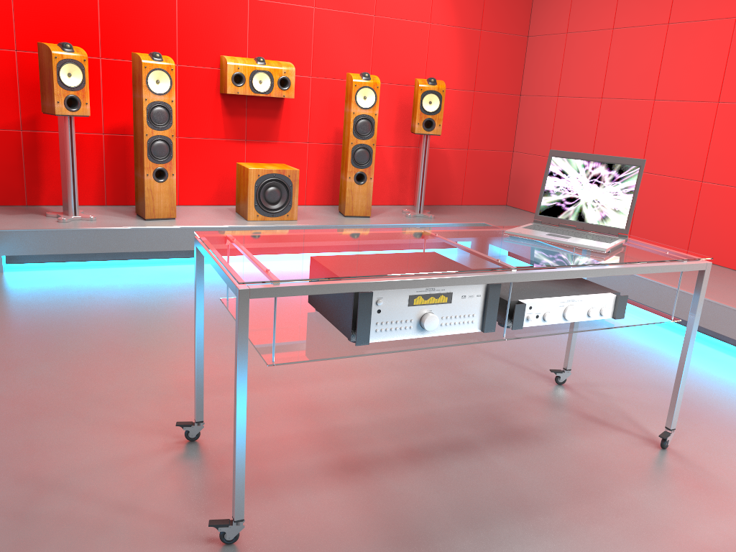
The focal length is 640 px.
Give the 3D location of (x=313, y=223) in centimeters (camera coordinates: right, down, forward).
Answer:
(-39, -37, 447)

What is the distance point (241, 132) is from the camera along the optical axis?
4800mm

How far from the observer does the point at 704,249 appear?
415 cm

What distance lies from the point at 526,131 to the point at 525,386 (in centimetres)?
359

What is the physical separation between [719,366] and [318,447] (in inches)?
81.6

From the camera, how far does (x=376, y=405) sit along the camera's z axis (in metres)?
2.40

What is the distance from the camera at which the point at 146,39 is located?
172 inches

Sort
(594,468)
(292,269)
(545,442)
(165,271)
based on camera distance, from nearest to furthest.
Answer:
(292,269) → (594,468) → (545,442) → (165,271)

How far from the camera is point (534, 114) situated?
5.59 m

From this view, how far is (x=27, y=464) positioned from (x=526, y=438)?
160cm

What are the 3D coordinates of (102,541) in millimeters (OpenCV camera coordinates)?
(-659, 659, 1581)

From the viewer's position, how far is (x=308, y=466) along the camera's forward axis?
1.97 metres

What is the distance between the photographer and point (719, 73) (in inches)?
158

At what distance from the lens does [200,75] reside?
180 inches

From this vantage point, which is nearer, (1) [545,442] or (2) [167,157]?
(1) [545,442]

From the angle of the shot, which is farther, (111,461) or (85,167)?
(85,167)

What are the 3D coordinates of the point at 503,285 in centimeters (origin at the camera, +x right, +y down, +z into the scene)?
(42, 3, 200)

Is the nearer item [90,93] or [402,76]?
[90,93]

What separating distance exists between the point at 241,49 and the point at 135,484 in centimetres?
362

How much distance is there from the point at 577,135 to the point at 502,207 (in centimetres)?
100

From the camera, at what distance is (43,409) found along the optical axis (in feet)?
7.19

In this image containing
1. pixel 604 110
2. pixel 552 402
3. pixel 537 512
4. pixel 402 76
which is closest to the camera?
pixel 537 512

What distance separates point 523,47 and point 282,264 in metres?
4.77
